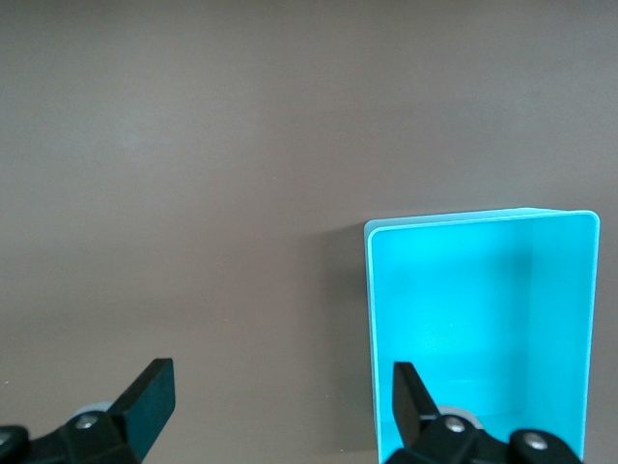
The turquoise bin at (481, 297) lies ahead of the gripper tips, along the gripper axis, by 33.6 cm.
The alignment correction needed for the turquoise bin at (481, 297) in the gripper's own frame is 24.6 cm to the right and 6.7 cm down.
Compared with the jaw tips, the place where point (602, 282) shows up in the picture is higher.
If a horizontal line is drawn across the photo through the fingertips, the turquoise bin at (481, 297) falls above it.
